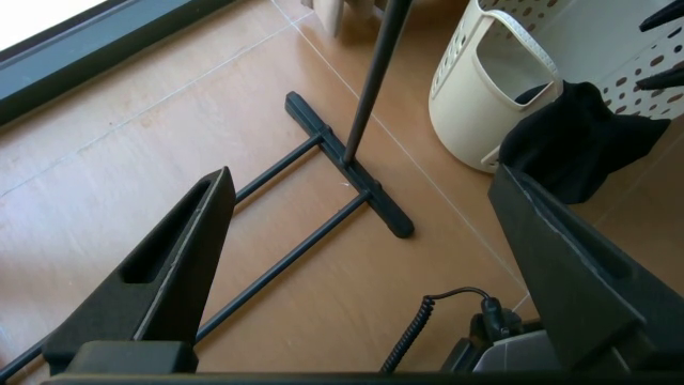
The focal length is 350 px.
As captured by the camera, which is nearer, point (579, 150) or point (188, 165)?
point (579, 150)

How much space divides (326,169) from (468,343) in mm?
438

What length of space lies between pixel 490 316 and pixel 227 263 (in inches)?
18.94

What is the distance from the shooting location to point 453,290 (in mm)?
720

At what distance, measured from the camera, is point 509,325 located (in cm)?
49.4

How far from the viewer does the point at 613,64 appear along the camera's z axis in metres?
0.704

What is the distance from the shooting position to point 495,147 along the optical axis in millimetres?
652

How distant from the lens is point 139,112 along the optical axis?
760 millimetres

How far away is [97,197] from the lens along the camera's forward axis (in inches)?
27.77

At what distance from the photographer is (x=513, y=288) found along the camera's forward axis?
73.3cm

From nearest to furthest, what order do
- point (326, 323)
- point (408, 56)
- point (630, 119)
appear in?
1. point (630, 119)
2. point (326, 323)
3. point (408, 56)

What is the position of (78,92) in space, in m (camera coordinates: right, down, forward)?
(-0.572, -0.222, 0.761)

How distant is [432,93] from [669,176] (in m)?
0.644

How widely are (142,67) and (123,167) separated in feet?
0.787

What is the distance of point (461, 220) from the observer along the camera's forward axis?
76.4 cm

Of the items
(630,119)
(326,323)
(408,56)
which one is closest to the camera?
(630,119)

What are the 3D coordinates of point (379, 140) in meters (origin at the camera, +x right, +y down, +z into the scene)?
(0.096, -0.121, 0.798)

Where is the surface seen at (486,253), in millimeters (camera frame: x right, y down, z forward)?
(321, 131, 749)

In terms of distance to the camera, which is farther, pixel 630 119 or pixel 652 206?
pixel 652 206

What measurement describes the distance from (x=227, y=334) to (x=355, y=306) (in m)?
0.252

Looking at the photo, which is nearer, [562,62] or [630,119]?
[630,119]

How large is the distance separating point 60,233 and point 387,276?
65.6cm

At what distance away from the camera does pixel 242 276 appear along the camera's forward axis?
27.11 inches
